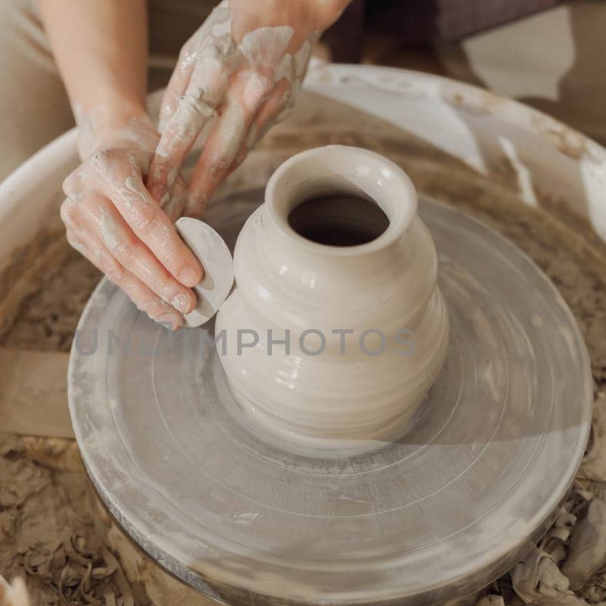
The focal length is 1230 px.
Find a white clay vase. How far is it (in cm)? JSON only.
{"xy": [335, 303], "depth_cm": 63.8}
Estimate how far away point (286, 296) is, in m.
0.645
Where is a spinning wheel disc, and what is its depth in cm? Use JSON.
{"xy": [335, 496], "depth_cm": 70.2}
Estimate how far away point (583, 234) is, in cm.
87.8
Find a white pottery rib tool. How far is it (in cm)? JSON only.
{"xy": [210, 265], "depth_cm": 69.5}
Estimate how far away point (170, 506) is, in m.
0.695
